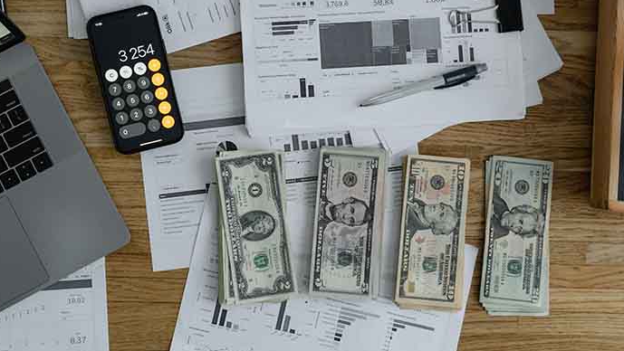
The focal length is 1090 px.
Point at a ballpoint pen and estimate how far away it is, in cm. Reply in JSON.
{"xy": [429, 84], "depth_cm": 112.3}
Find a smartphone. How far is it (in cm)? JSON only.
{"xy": [135, 79], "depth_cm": 111.3}
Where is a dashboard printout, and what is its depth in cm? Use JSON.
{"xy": [373, 26], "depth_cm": 113.1}
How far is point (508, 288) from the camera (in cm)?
112.7
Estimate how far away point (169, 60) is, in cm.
113.1
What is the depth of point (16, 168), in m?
1.10
